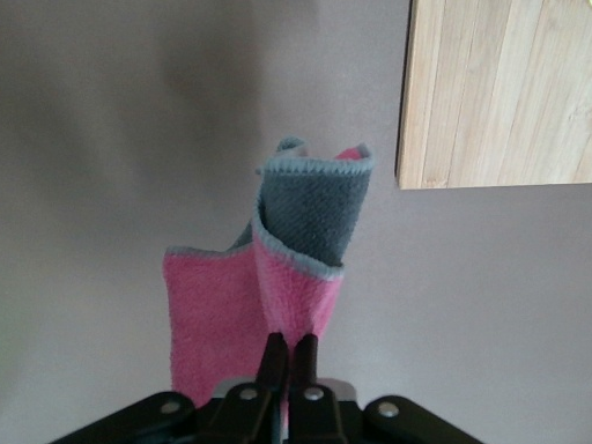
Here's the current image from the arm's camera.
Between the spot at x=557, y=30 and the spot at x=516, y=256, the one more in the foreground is the spot at x=557, y=30.
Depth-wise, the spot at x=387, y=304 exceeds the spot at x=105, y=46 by 6.6 inches.
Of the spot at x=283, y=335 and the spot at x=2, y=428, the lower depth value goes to the spot at x=283, y=335.
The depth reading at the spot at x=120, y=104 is 13.5 inches.
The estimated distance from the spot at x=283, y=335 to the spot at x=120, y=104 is 10.2 inches.
